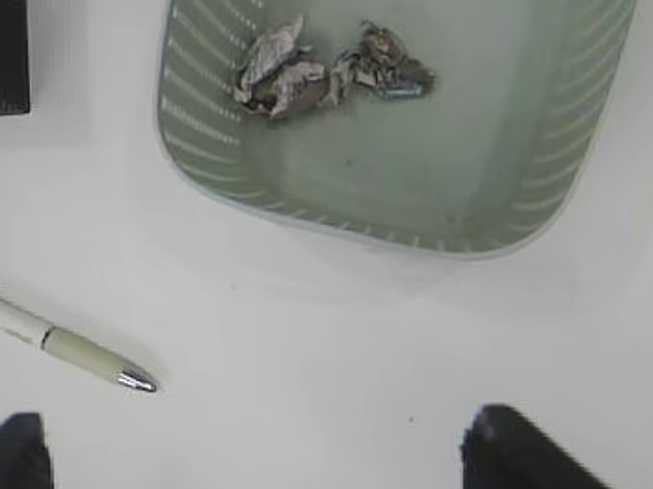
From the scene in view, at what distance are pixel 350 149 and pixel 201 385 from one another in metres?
0.123

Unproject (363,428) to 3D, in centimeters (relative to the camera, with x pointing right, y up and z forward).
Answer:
(1.6, -7.8, 38.9)

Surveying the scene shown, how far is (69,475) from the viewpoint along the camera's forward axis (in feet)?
1.317

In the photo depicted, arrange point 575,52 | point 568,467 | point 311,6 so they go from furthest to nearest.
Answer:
point 311,6
point 575,52
point 568,467

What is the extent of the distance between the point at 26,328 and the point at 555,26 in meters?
0.264

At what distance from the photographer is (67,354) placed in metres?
0.398

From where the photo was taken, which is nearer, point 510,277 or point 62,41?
point 510,277

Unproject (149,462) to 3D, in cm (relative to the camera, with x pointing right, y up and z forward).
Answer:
(-7.8, -9.6, 39.8)

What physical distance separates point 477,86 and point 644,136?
7.1 centimetres

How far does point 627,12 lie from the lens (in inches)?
12.50

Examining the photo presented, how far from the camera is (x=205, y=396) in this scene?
0.398m

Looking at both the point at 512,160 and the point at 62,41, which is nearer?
the point at 512,160

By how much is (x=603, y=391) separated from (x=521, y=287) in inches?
2.05

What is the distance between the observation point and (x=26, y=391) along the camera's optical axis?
408 millimetres

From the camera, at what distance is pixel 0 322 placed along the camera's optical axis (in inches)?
15.89

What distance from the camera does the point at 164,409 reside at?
400mm

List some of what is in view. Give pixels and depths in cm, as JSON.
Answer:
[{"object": "basket", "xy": [222, 56], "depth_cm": 38.1}]

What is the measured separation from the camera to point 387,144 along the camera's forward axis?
399mm
